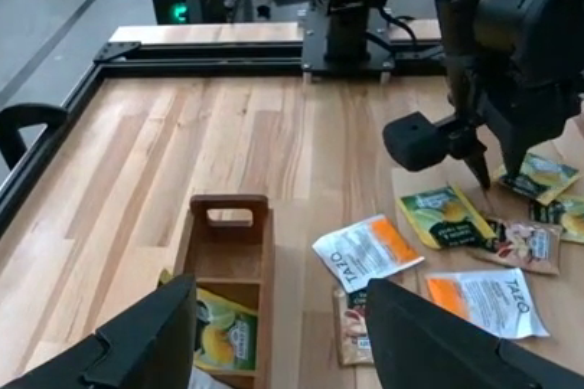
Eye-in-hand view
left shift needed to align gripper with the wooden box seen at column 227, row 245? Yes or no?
yes
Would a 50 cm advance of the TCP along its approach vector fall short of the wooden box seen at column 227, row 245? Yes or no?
no
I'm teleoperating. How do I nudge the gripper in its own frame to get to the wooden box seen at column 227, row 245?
left 3.1 cm, down 12.0 cm, forward 31.5 cm
